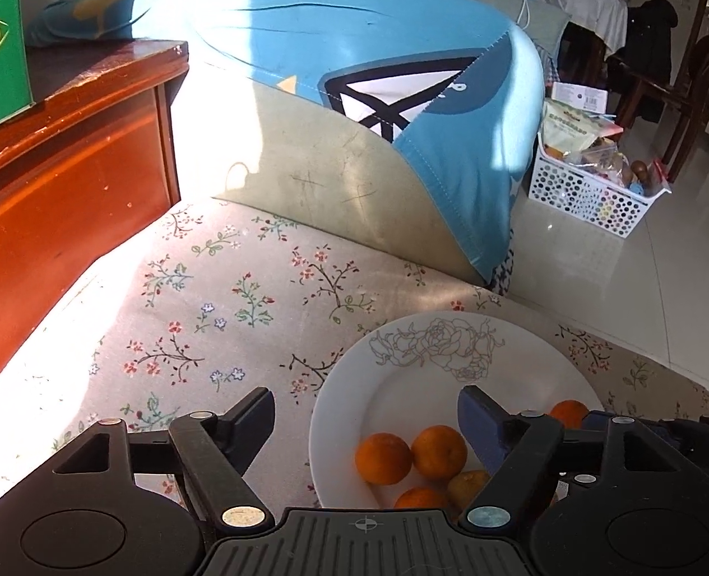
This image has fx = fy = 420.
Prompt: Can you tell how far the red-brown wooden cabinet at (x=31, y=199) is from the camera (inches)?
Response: It's roughly 9.2 in from the lens.

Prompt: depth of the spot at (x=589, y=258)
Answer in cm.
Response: 101.4 cm, roughly.

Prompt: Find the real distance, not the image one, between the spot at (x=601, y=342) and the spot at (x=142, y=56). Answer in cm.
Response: Roughly 45.3 cm.

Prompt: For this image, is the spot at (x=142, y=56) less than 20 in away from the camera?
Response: yes

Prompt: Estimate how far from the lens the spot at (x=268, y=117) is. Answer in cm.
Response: Looks like 32.2 cm.

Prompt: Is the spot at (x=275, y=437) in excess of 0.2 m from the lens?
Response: yes

